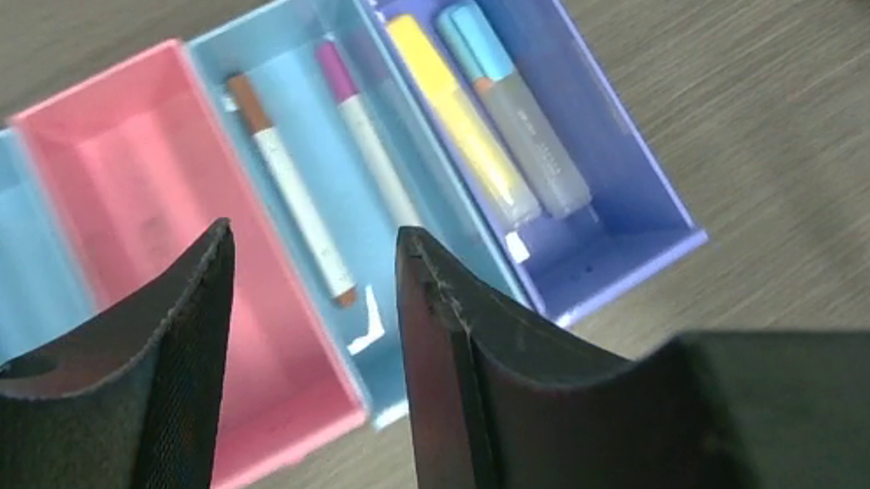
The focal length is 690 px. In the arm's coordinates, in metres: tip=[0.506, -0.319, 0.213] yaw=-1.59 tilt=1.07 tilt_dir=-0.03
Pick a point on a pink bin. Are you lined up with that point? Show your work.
Pink bin: at (137, 165)
Spot straight below the gripper: (317, 260)
Offset right in the picture ≈ -0.089 m
Offset up in the picture ≈ 0.046 m
Picture right, in the arm's axes = (cos(yaw), sin(yaw)) = (cos(-1.59), sin(-1.59)) = (-0.019, -1.000)
Picture up, in the arm's axes = (-sin(yaw), cos(yaw)) = (1.000, -0.019)
Move = offset right × picture right + offset up × picture up = -0.089 × (-0.019, -1.000) + 0.046 × (1.000, -0.019) = (0.048, 0.088) m
Goal = tip + move = (0.506, -0.319) + (0.048, 0.088) = (0.554, -0.231) m
Distance to move = √(0.048² + 0.088²) = 0.100 m
Lined up (within 0.02 m)? 0.100 ≥ 0.02, so no
